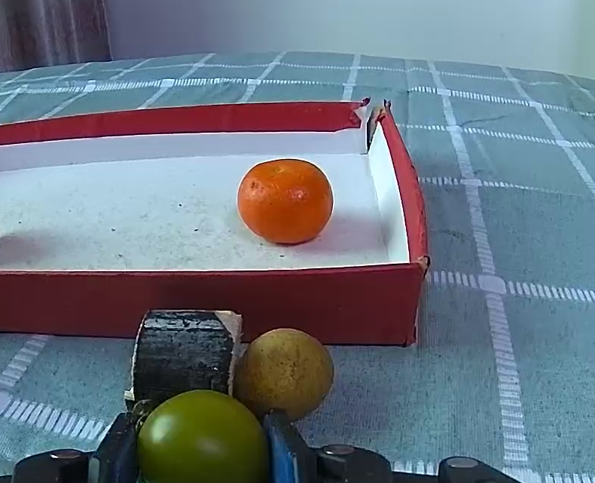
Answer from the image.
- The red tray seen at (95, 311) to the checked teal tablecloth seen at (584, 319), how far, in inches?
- 7.9 inches.
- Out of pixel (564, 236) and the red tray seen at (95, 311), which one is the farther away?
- Pixel (564, 236).
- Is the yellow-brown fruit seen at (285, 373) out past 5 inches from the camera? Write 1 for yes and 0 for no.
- 1
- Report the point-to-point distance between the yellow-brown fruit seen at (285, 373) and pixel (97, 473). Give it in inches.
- 3.1 inches.
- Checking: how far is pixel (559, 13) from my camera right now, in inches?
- 36.9 inches.
